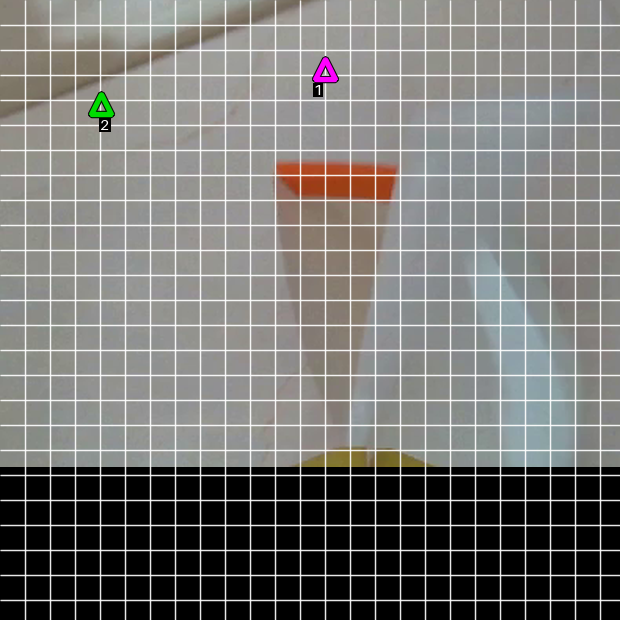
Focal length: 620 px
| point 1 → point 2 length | 165 millimetres |
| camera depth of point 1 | 389 millimetres |
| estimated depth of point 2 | 445 millimetres |
